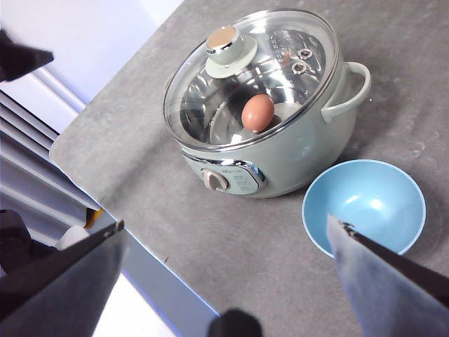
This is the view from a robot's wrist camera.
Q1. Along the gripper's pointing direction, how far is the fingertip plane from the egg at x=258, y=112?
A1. 12.2 inches ahead.

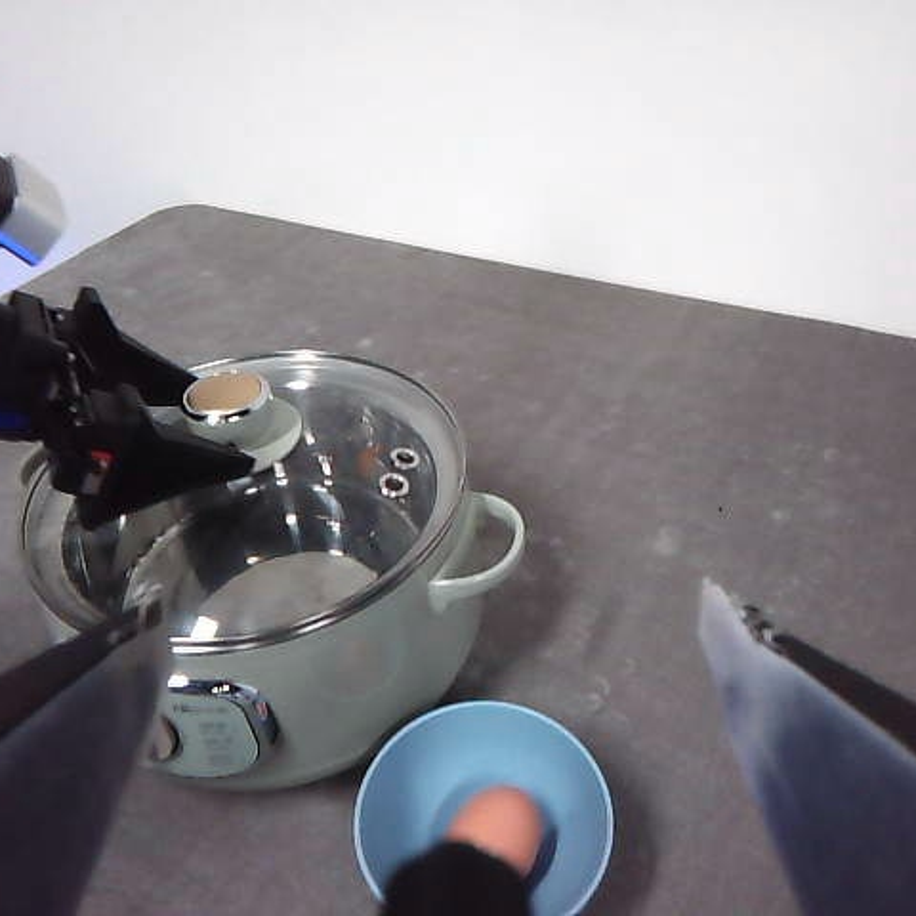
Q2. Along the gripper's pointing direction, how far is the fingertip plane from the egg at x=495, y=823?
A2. 7.9 inches ahead.

